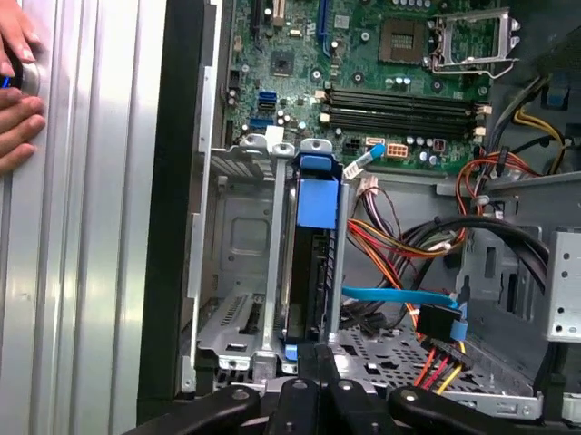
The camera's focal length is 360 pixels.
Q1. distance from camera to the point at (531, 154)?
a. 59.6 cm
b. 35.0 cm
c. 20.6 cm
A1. b

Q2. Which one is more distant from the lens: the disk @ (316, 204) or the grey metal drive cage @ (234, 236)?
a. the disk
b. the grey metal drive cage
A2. b

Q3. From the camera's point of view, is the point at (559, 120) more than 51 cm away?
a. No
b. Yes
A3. a

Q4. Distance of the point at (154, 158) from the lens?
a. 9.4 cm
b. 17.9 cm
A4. b

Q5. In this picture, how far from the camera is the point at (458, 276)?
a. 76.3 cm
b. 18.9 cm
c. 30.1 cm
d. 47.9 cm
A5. c

